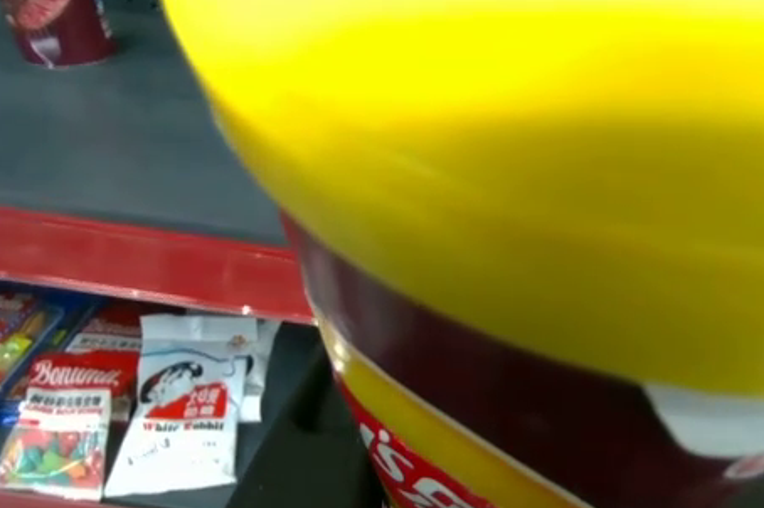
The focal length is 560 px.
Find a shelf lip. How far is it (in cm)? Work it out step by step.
Position in the image: (130, 261)
Opposite edges: (105, 293), (115, 224)
Size in the image = sqrt((115 - 105)**2 + (293 - 224)**2) = 70 px
Physical size ~ 3.9 cm
Distance from the camera = focal length * physical size / size in the image = 560 * 3.9 / 70 = 31.2 cm
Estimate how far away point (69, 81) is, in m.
0.41
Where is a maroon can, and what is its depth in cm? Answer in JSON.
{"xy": [54, 17], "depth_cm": 39.3}
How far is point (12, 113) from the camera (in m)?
0.37
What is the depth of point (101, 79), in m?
0.41
